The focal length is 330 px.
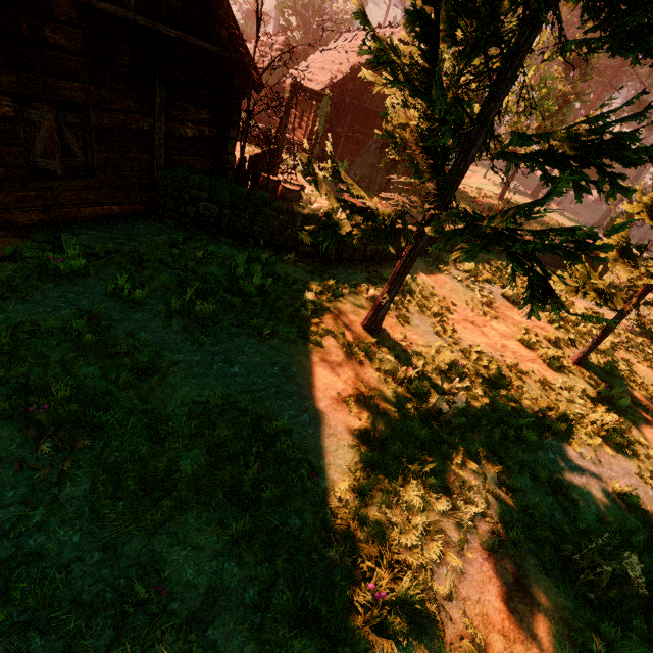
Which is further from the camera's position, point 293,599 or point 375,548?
point 375,548

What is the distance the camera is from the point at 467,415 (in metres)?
5.85

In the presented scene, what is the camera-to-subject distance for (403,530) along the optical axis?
12.8 ft

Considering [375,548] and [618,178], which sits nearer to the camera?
[375,548]

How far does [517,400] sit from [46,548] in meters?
7.46

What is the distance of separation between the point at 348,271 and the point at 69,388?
21.6 feet

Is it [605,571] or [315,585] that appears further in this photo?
[605,571]

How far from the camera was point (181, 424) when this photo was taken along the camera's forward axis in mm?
3848

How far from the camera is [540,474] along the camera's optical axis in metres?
5.32

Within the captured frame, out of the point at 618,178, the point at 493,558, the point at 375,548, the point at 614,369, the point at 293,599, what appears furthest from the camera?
the point at 614,369

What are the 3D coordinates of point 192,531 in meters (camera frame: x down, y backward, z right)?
(1.96, -3.12, -1.28)

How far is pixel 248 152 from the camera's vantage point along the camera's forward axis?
17703 millimetres

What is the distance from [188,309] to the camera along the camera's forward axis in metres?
5.44

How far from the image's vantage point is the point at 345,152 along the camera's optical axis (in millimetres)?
21828

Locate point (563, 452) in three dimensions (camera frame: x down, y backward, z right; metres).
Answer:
(2.33, -6.03, 4.38)

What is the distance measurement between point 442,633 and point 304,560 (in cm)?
153

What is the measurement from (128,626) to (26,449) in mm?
1989

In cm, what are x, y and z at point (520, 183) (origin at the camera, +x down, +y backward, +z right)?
(-2177, -4959, 2952)

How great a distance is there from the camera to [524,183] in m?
50.9

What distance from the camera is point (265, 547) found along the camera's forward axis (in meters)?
3.24

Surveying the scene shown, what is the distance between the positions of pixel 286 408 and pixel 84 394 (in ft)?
7.87

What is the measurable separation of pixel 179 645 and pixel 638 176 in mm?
54934

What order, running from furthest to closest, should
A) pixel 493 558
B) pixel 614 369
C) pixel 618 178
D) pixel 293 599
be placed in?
pixel 614 369 > pixel 618 178 > pixel 493 558 > pixel 293 599
